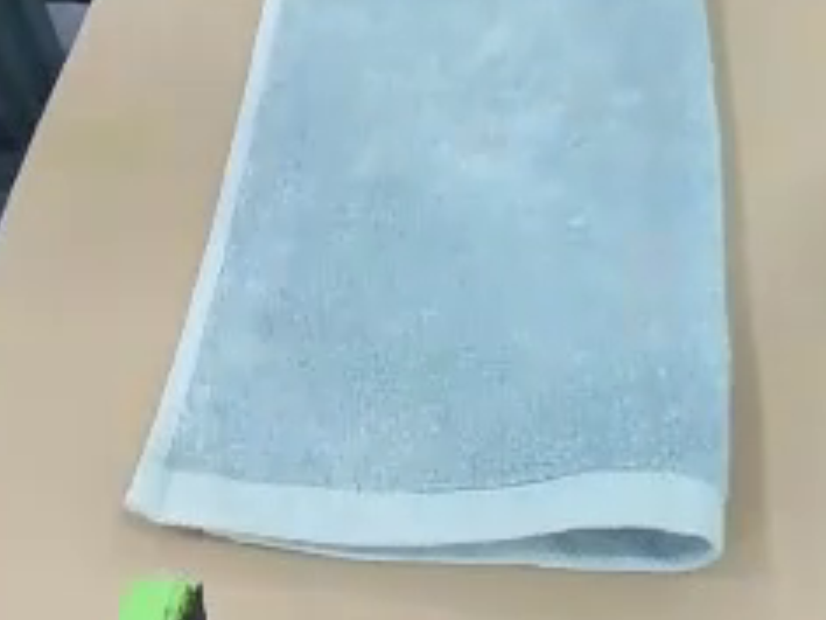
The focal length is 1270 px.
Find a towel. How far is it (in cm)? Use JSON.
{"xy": [453, 352], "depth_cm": 40.6}
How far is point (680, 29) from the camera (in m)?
0.497
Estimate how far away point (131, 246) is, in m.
0.431
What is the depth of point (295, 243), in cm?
43.1
